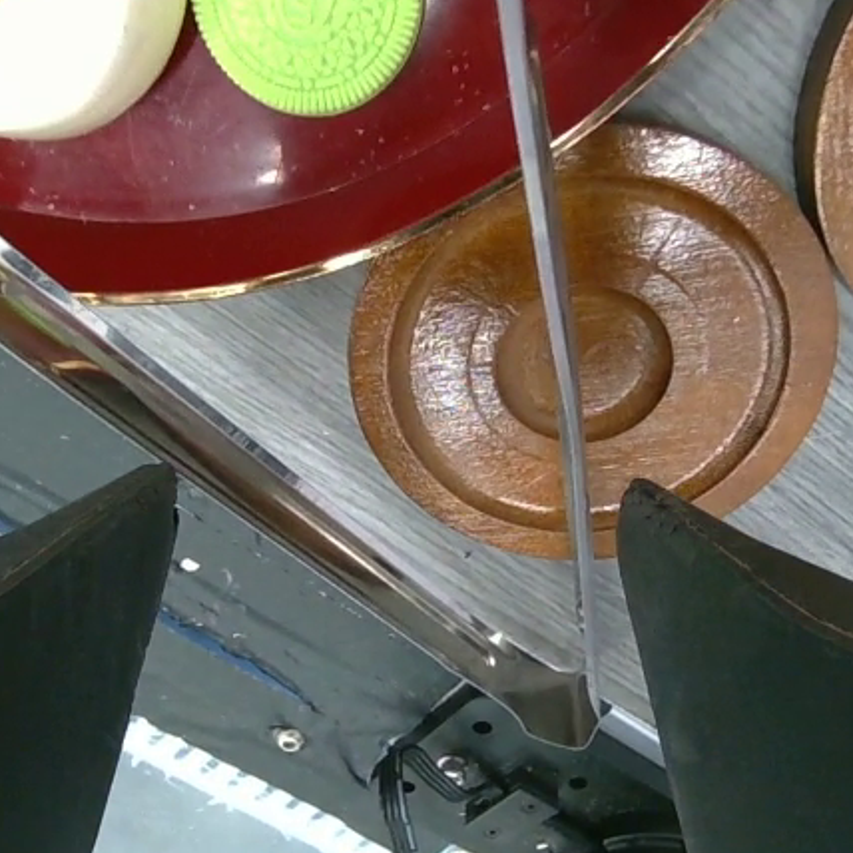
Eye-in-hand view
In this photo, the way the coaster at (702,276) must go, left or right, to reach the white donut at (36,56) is left.
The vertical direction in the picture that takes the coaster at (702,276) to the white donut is up.
